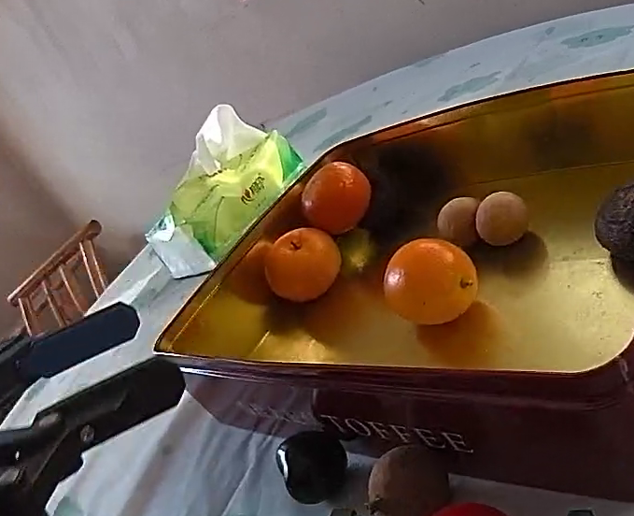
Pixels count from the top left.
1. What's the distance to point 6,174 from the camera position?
2705 mm.
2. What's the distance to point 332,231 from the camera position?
328 mm.
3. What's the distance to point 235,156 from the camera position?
504 mm.
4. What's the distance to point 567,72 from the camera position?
401 mm.
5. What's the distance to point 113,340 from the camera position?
259 mm.
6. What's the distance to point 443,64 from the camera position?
602 mm.
